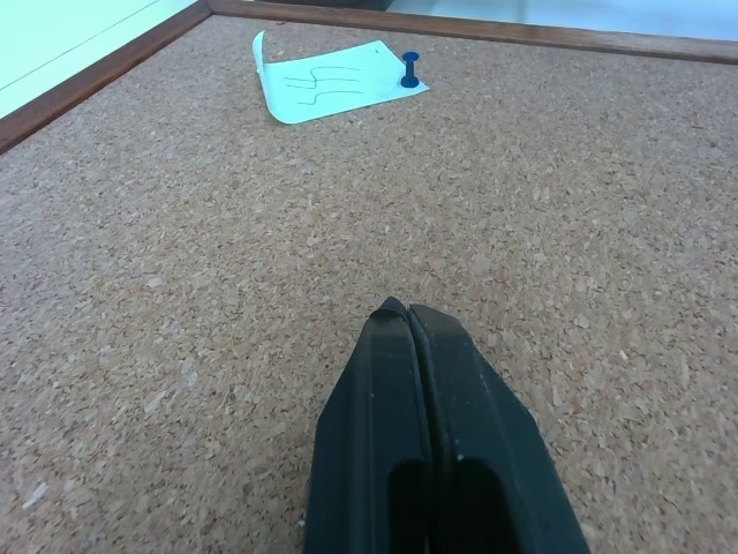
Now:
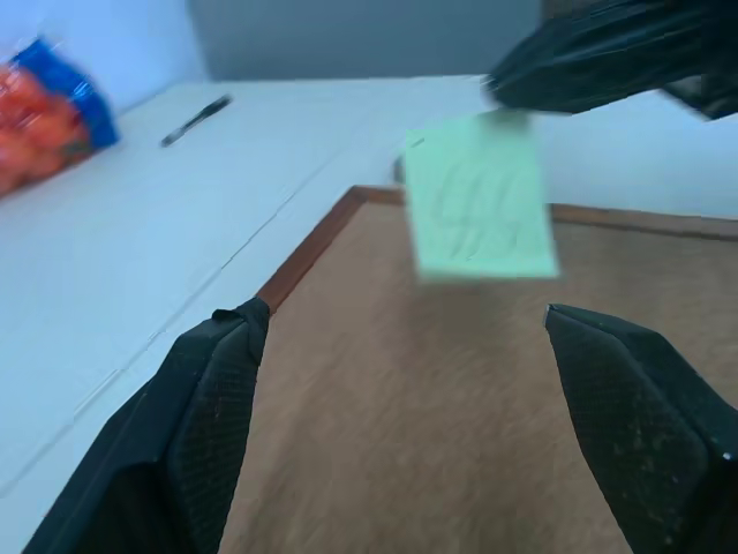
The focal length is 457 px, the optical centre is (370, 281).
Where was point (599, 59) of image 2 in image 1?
out of view
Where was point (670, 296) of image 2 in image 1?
[549, 104]
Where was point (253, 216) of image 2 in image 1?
[66, 31]
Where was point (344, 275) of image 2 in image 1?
[151, 83]
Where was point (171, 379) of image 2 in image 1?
on the gripper
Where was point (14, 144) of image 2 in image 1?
out of view
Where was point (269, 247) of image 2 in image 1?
[74, 63]
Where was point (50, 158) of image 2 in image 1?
out of view
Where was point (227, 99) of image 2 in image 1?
out of view
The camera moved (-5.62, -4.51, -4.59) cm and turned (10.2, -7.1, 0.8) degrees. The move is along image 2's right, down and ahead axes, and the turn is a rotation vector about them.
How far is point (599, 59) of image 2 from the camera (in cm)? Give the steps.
Same point in image 1: out of view, so can't triangulate
Depth by eye ≈ 13.7 cm
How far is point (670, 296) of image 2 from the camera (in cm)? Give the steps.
Same point in image 1: (549, 104)
Lens distortion: small
Corrected for the turn = (549, 104) rotated by (-10.2, 7.1, -0.8) degrees = (604, 182)
Shift in y = 182 - 296 = -114 px
Pixels from centre = 182 - 281 = -99 px
Depth = (focal length · move down - pixels from centre · move ahead) / shift = (457 · (-4.51) - (-99) · (-4.59)) / (-114) = (-2061.07 - 454.41) / (-114) = -2515.48 / (-114) = 22.1 cm
